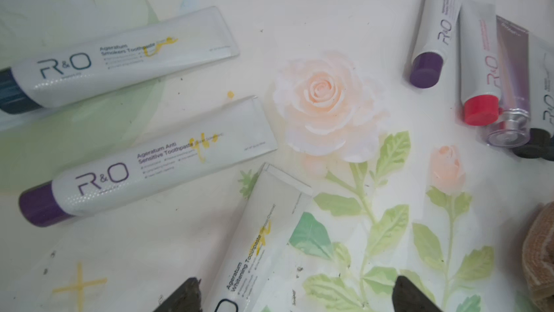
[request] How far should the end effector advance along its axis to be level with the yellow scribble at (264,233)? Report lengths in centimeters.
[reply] 7.0 cm
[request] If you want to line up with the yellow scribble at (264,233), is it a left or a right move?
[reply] Left
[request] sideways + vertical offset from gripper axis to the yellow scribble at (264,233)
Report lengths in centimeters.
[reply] Left by 2.9 cm, then down by 3.2 cm
